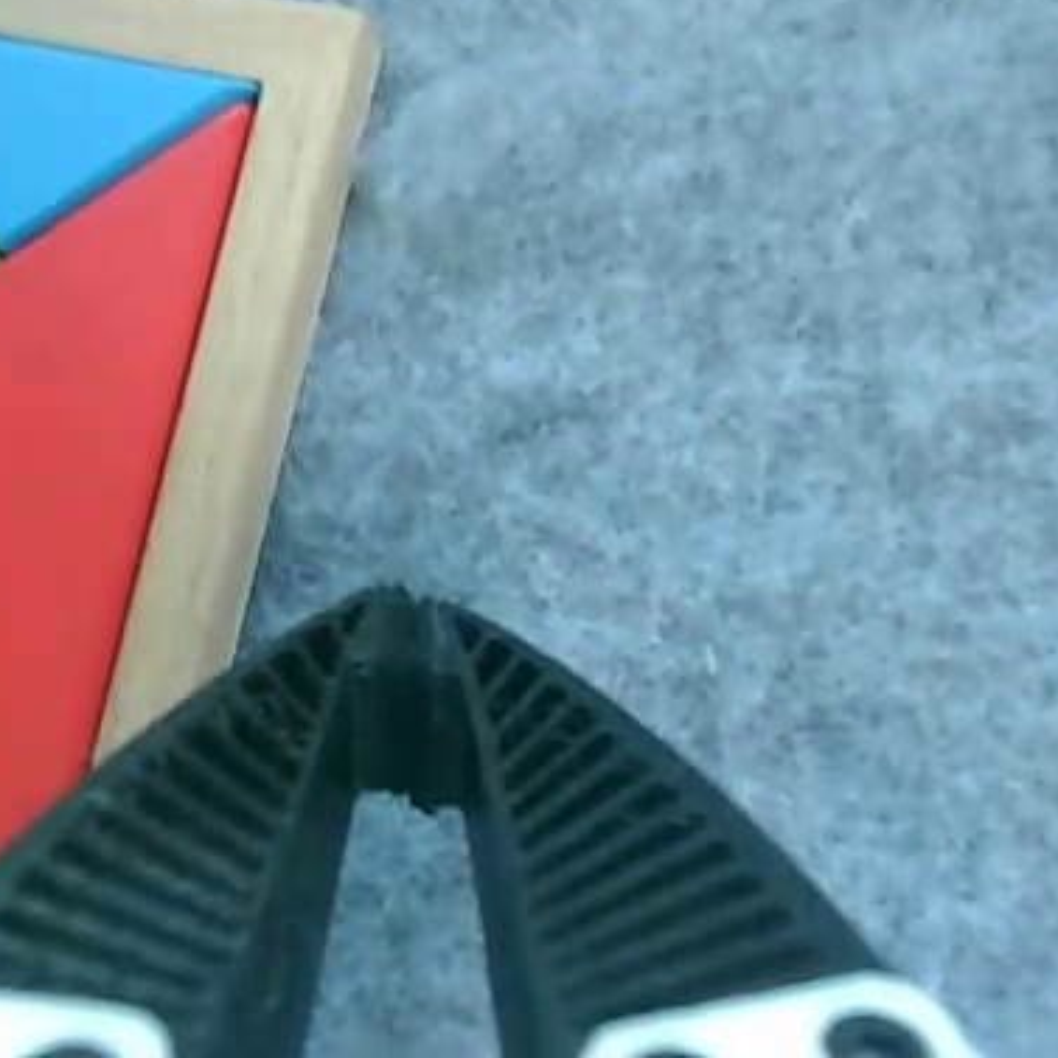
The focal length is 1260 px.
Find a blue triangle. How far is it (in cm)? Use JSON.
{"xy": [40, 124], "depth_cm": 14.1}
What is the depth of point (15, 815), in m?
0.13
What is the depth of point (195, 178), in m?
0.14
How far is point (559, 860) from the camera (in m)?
0.09
